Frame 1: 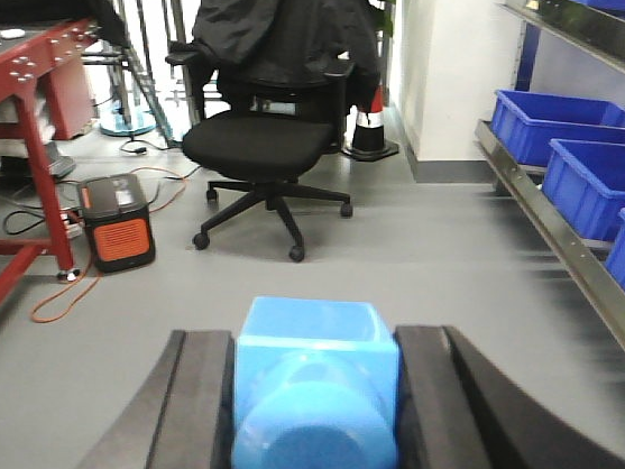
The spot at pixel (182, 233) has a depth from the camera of 2.21 m.
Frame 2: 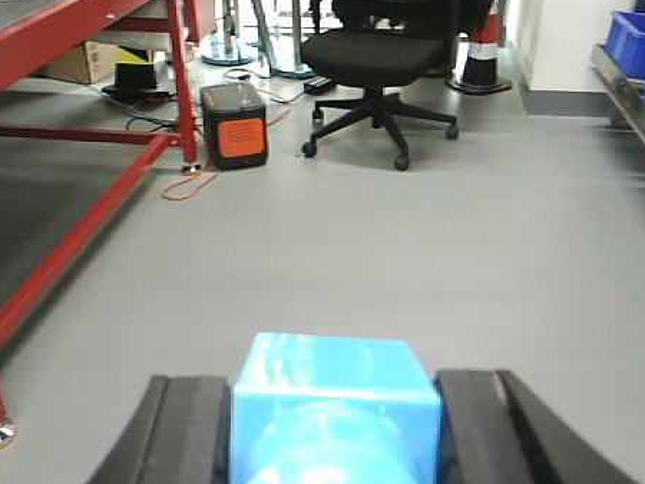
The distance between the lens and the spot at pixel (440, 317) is 1.91 m.
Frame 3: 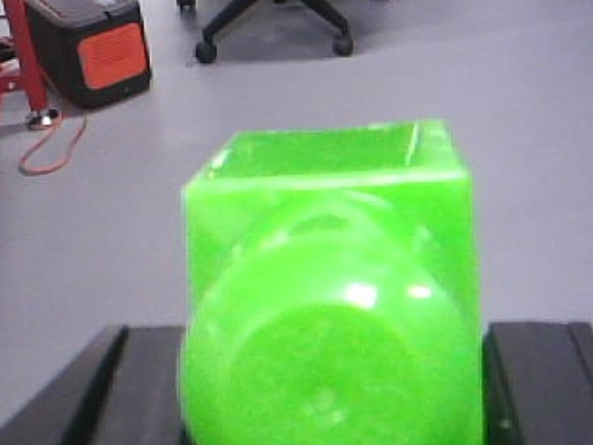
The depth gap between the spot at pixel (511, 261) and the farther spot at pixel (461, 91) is 0.52 m.
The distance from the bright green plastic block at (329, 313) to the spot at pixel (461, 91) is 2.34 m.
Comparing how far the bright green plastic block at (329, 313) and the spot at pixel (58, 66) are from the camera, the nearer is the bright green plastic block at (329, 313).
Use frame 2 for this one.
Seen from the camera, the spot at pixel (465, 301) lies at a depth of 1.97 m.
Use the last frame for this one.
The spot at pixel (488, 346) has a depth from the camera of 0.10 m.
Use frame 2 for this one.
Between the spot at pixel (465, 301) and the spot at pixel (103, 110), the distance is 2.01 m.
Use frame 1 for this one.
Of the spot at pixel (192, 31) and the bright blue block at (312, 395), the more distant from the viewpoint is the spot at pixel (192, 31).
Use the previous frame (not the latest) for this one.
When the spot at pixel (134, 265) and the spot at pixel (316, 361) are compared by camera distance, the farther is the spot at pixel (134, 265).
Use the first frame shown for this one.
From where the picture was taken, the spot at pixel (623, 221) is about 1.35 m away.
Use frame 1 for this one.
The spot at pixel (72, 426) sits 1.44 m from the camera.
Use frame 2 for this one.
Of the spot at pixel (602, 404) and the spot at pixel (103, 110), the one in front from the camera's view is the spot at pixel (602, 404).
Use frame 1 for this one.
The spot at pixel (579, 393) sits 1.52 m from the camera.
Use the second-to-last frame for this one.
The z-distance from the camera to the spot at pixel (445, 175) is 2.64 m.
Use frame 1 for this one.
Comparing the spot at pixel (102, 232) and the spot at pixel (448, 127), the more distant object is the spot at pixel (448, 127).
